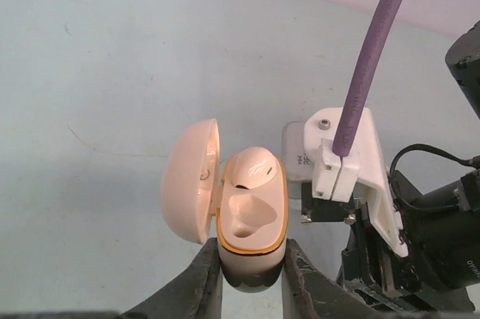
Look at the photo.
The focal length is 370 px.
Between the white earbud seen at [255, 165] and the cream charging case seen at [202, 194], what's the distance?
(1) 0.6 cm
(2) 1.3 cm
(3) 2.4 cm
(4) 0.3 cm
(3) 2.4 cm
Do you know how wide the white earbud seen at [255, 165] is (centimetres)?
1.8 cm
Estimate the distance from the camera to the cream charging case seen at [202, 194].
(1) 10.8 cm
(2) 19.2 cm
(1) 10.8 cm
